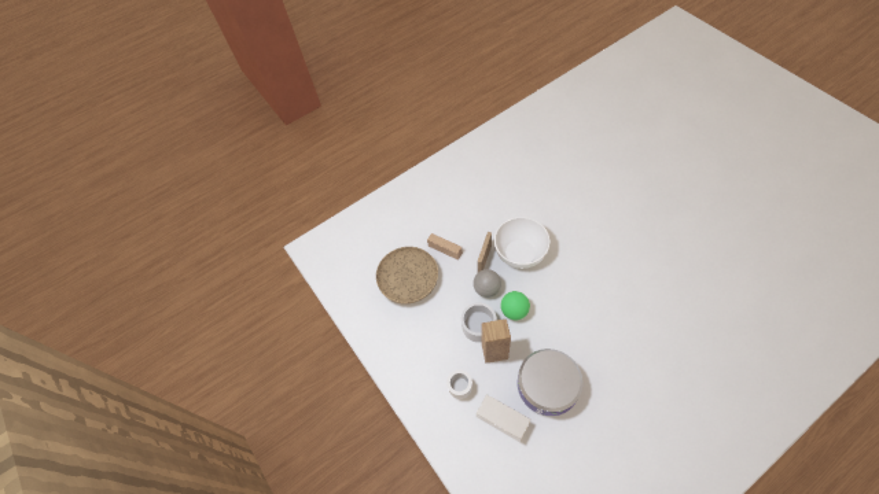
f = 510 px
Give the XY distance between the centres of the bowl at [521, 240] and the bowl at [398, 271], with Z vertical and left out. Approx. 18.3 centimeters.
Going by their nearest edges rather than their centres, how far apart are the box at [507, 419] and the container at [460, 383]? Approx. 2.1 centimeters.
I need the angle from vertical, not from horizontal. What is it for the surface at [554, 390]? Approx. 90 degrees.
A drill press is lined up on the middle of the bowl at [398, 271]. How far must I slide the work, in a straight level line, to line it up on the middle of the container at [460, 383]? Approx. 18.5 centimeters.
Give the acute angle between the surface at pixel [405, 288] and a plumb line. Approx. 90 degrees.
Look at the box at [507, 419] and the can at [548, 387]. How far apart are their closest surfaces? Approx. 1.5 centimeters.
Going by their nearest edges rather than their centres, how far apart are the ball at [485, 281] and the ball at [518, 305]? Approx. 1.2 centimeters.
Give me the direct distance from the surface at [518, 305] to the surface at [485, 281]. Approx. 5.9 centimeters.
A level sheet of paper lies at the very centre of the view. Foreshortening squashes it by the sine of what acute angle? Approx. 59 degrees.
